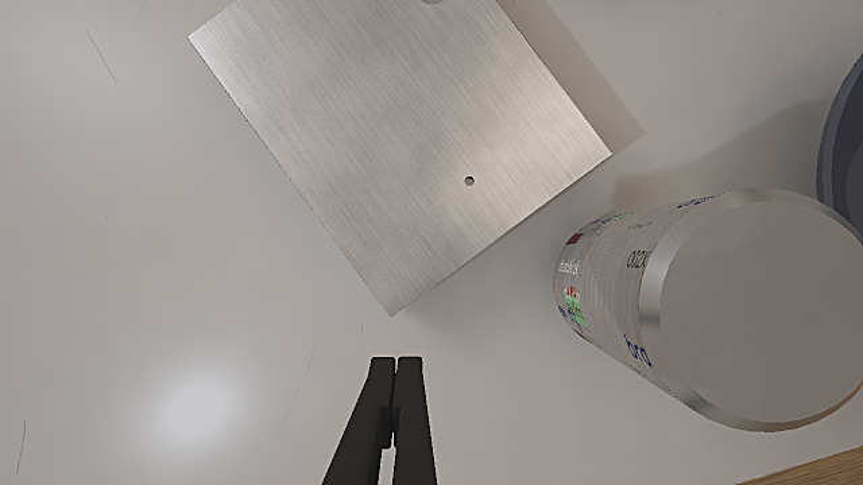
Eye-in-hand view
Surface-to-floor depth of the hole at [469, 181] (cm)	0.7
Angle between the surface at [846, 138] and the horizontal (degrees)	42
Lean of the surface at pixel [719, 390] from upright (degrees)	90
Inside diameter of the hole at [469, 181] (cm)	0.4
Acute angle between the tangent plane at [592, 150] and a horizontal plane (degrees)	0
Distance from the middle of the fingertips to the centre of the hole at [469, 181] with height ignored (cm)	6.4
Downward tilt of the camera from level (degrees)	88
